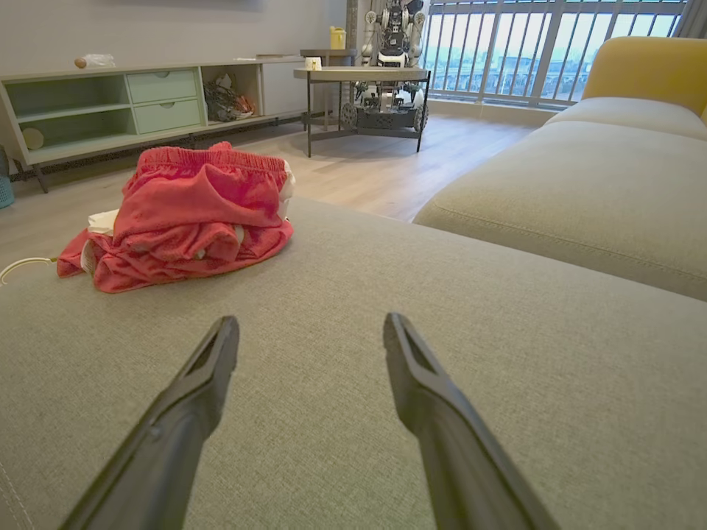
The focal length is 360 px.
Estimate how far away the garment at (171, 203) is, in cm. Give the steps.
True size ~ 12.0 cm
Endpoints: (161, 147), (185, 278)
Size in pixels = sqrt((185 - 161)**2 + (278 - 147)**2) = 133 px
Depth = focal length * true size / size in pixels = 360 * 12.0 / 133 = 32.5 cm
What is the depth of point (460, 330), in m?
0.273
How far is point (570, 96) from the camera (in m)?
3.085
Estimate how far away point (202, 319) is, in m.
0.302
